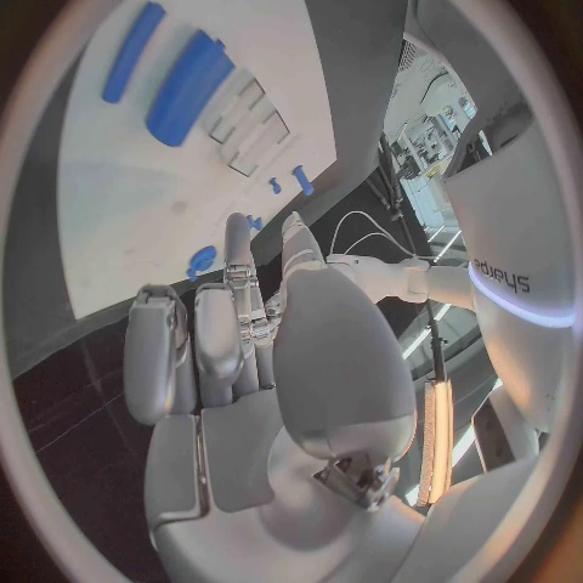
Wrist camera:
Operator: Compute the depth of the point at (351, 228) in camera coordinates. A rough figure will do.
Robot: About 71 centimeters.
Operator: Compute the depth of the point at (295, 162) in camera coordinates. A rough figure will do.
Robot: About 24 centimeters.
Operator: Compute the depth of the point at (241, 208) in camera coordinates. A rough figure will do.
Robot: About 26 centimeters.
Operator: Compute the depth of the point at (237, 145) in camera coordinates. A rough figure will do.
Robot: About 13 centimeters.
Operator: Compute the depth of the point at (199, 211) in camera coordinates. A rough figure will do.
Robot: About 20 centimeters.
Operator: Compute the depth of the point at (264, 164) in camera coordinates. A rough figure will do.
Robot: About 20 centimeters.
